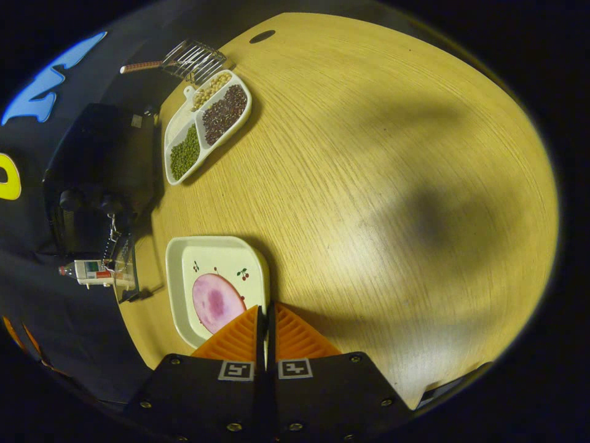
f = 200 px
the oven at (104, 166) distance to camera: 17.2 centimetres
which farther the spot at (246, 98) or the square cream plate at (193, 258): The square cream plate at (193, 258)
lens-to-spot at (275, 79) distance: 15.4 centimetres
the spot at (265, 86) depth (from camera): 15.9 centimetres
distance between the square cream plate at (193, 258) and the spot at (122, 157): 22.7 centimetres
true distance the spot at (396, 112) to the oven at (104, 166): 34.8 centimetres
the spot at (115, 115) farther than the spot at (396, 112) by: 10.8 centimetres
